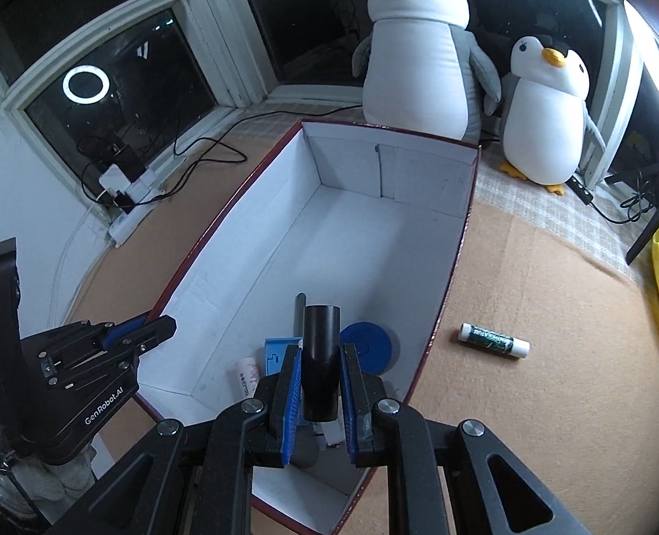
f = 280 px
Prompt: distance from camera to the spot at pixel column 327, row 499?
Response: That's 146 millimeters.

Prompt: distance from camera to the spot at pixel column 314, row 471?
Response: That's 186 millimeters.

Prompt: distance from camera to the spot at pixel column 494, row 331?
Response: That's 221 millimeters.

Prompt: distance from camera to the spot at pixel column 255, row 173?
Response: That's 237 millimeters.

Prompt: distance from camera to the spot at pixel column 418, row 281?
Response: That's 261 millimeters.

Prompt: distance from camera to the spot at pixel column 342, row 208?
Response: That's 326 millimeters.

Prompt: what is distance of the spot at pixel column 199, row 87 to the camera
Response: Roughly 493 millimeters.

